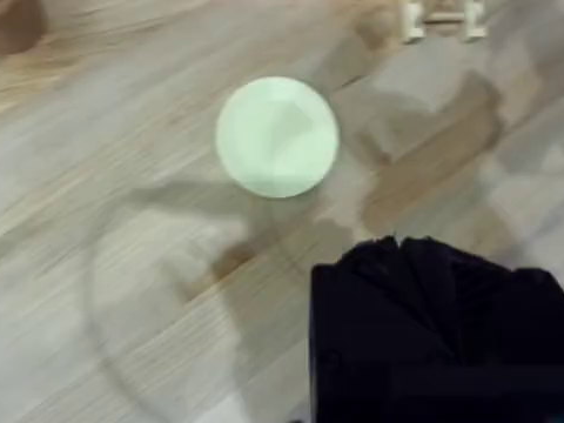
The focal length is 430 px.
Q: Would a ruler show the cream plate as wider than 6 centimetres? Write 1 for yes and 0 for no.
A: 1
Q: Depth of the cream plate from the viewer? No need to be exact.
A: Around 41 centimetres
